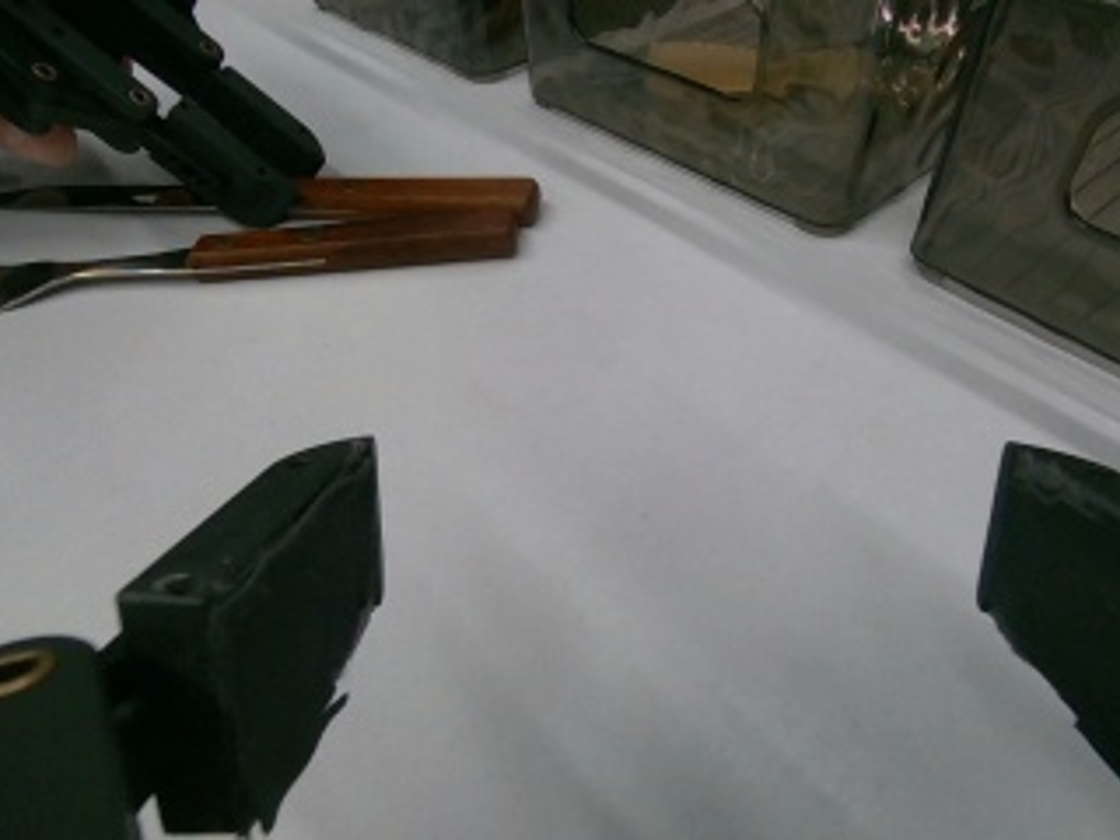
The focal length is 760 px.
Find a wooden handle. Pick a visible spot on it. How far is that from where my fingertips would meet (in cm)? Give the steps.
Where the fingertips would meet: at (664, 464), depth ≈ 11.2 cm
Wooden handle: at (463, 236), depth ≈ 22.5 cm
Ahead = object depth − fingertip depth = 22.5 − 11.2 = 11.3 cm
Right of the fingertips ≈ -5.1 cm
Down from the fingertips ≈ -6.1 cm
Distance = √(ahead² + right² + down²) = √(11.3² + (-5.1)² + (-6.1)²) = 13.8 cm
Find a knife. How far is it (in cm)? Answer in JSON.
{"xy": [330, 197], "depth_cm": 24.1}
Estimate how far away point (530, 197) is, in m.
0.240
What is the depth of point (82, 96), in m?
0.211
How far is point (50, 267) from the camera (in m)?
0.234
